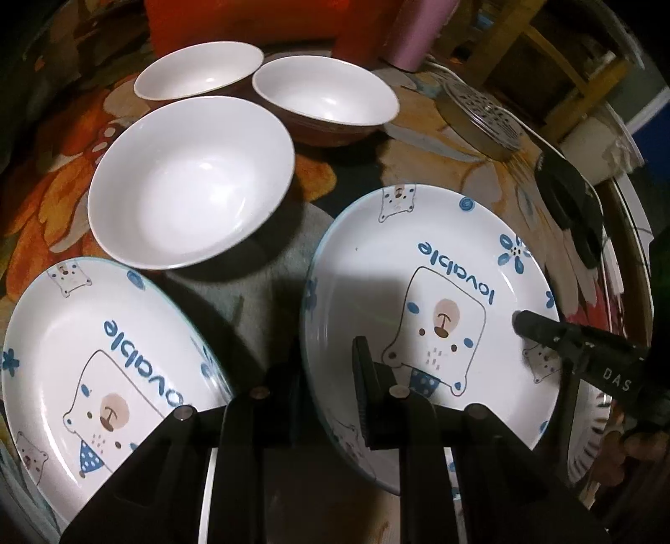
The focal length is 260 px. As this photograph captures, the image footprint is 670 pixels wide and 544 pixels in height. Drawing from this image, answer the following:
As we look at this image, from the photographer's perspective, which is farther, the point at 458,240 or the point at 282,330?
the point at 458,240

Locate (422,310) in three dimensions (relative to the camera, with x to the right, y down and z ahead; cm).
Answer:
(5.4, 1.9, 14.9)

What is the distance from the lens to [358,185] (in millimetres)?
184

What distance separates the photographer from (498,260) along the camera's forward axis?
0.549 feet

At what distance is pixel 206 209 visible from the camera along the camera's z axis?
13.1 centimetres

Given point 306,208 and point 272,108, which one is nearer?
point 272,108

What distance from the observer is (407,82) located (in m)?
0.273

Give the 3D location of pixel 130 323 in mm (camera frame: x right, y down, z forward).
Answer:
(-109, 24, 105)

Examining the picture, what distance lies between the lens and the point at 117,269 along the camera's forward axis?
3.55 inches

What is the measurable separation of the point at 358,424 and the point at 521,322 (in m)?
0.135

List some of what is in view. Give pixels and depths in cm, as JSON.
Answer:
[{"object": "white bowl", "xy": [188, 179], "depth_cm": 13.0}]

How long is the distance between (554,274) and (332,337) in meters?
0.296

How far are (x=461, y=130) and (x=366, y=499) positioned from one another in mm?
370

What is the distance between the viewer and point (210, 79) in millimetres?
158

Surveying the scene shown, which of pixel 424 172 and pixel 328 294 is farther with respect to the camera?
pixel 424 172

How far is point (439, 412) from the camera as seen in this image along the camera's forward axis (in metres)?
0.073

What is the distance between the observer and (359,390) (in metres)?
0.091

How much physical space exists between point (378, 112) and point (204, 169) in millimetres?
130
